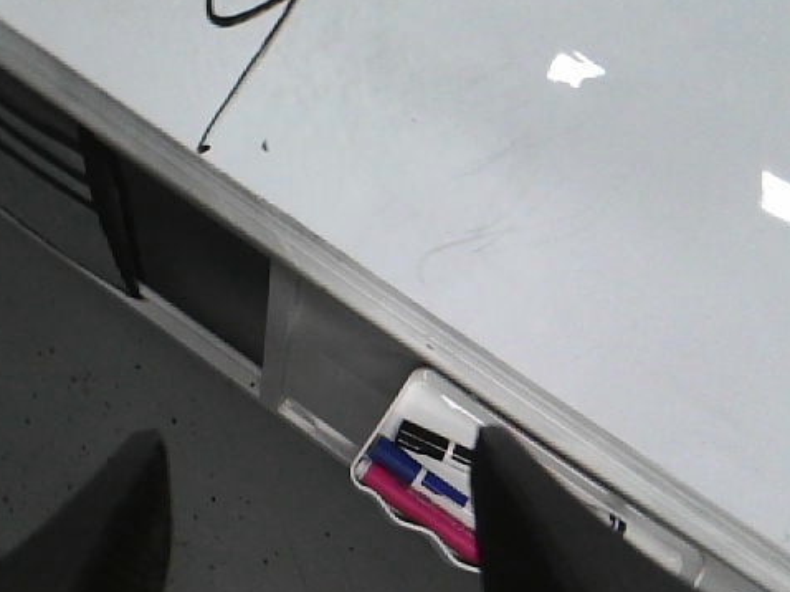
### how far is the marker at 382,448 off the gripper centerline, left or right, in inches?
right 1.5 in

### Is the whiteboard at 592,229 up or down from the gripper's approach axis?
down

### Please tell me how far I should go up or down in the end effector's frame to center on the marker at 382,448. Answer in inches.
down 8.0 in

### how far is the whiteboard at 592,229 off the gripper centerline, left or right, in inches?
right 4.3 in

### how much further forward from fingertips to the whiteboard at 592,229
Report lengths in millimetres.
around 207 mm

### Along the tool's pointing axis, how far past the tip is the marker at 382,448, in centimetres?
around 31.7 cm

